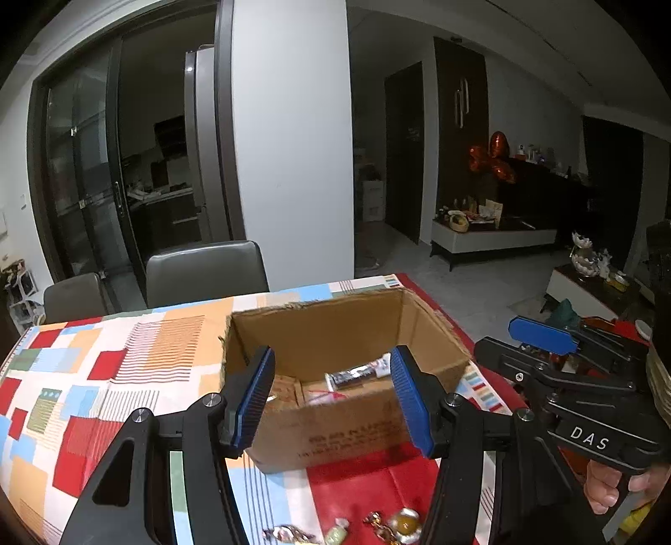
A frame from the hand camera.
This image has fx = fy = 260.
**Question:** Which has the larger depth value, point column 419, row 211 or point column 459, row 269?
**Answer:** point column 419, row 211

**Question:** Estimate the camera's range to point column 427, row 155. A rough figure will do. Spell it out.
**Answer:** two hundred twenty-five centimetres

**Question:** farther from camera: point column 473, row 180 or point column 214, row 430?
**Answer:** point column 473, row 180

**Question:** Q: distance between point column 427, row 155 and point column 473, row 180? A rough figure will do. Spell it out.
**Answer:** fifty-three centimetres

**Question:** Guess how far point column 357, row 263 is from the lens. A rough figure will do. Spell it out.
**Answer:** one hundred eighty-four centimetres

